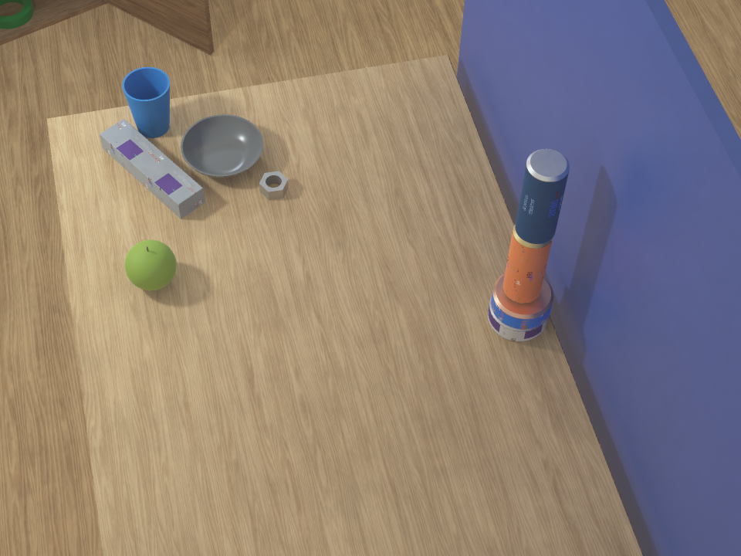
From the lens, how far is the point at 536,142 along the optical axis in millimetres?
1819

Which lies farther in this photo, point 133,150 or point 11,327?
point 11,327

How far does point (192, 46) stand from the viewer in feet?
9.991

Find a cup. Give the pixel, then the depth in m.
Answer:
(148,100), 1.925 m

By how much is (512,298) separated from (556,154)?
0.264 meters

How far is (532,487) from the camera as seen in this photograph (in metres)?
1.664

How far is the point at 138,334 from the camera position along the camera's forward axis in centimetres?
179.1

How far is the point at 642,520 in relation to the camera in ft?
5.459

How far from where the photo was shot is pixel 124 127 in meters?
1.973

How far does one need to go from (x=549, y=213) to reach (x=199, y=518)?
594mm

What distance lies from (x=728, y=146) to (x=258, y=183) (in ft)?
2.943

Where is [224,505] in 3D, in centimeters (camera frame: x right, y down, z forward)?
(-19.0, 29.5, 164.0)

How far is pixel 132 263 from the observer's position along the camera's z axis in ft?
5.879

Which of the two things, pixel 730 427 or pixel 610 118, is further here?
pixel 610 118

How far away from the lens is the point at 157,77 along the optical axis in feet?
6.483

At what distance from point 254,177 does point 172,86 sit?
3.548 ft

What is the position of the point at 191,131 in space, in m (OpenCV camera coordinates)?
(-0.280, -0.229, 1.982)

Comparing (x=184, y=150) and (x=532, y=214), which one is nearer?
(x=532, y=214)
